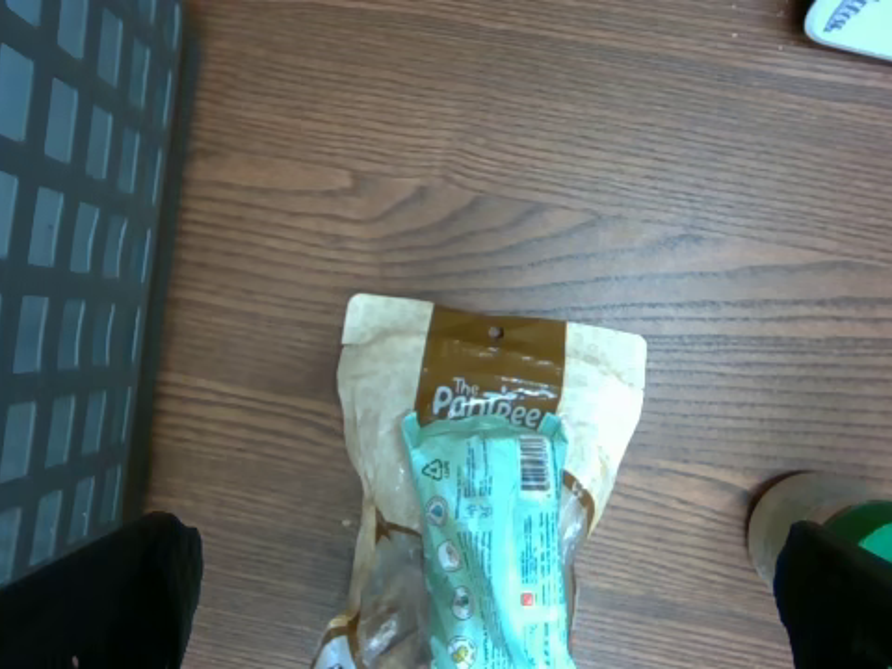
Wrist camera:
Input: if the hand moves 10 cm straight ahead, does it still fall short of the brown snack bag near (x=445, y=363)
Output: yes
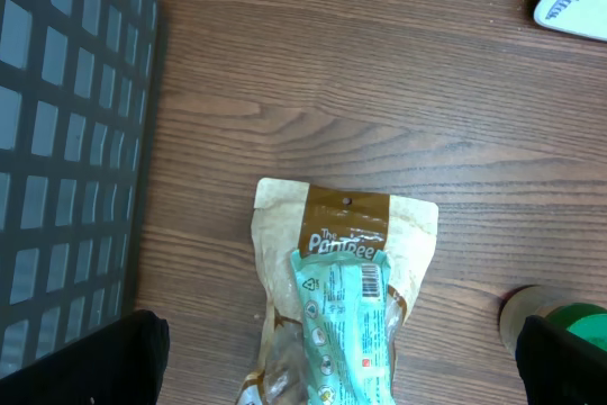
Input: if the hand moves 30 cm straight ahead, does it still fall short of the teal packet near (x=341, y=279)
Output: no
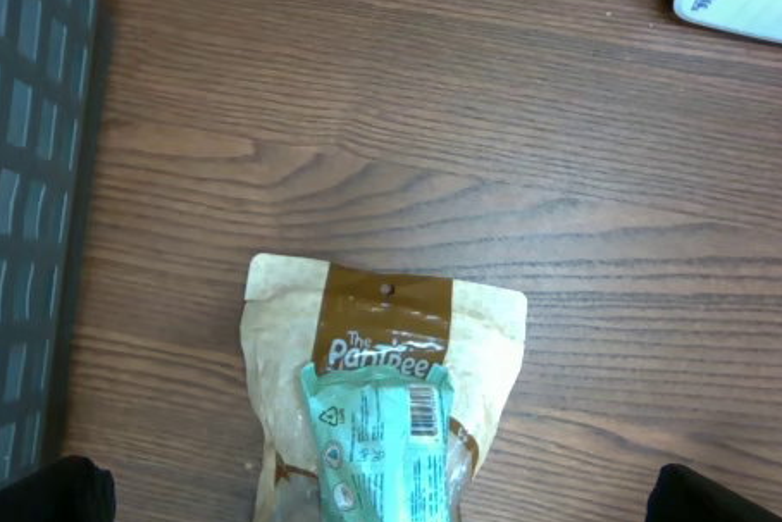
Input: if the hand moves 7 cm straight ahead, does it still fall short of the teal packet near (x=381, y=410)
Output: yes
